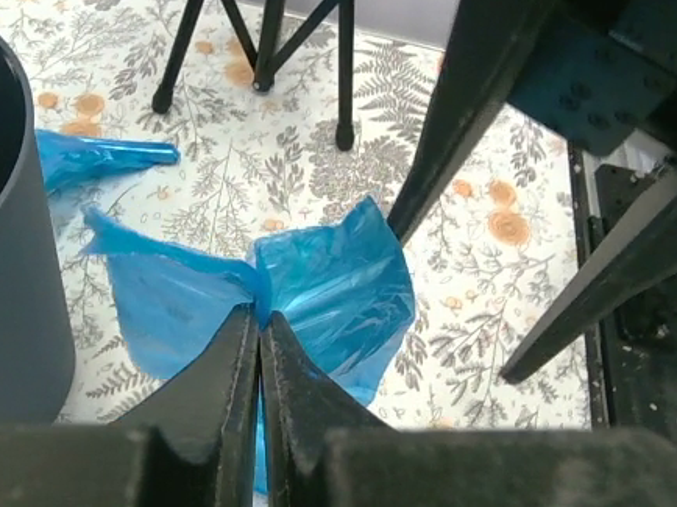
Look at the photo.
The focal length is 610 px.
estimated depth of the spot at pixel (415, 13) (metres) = 0.739
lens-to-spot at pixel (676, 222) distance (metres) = 0.152
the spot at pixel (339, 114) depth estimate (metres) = 0.570
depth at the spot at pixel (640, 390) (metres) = 0.524
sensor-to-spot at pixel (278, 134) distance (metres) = 0.589
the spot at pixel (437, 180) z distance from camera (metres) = 0.176
